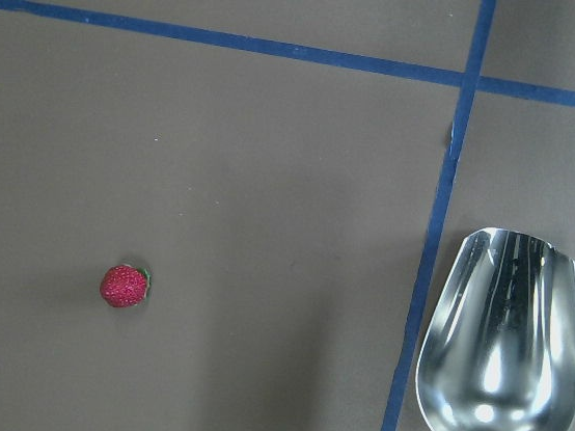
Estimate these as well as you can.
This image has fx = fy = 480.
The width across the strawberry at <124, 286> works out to 0.031 m.
